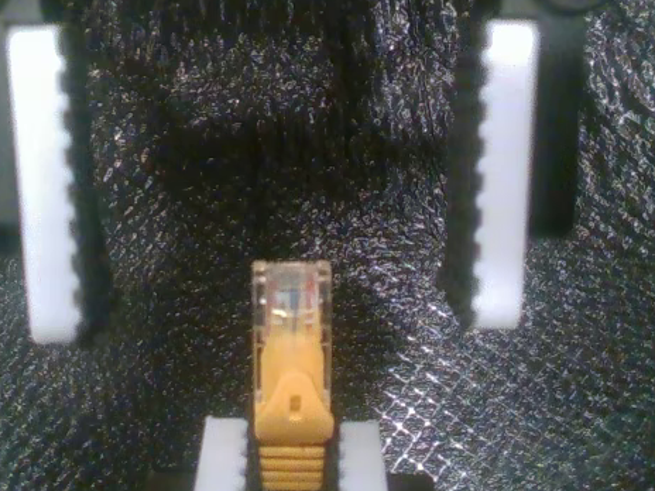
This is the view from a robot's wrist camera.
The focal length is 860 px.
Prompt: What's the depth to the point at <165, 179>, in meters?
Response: About 0.410 meters

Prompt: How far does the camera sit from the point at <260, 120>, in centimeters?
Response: About 41.3 centimeters

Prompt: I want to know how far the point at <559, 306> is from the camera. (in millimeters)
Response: About 406 millimeters

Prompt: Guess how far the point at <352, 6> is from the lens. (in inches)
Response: About 16.5 inches

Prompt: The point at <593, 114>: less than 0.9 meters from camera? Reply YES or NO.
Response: YES

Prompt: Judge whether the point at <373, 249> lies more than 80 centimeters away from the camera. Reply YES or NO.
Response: NO

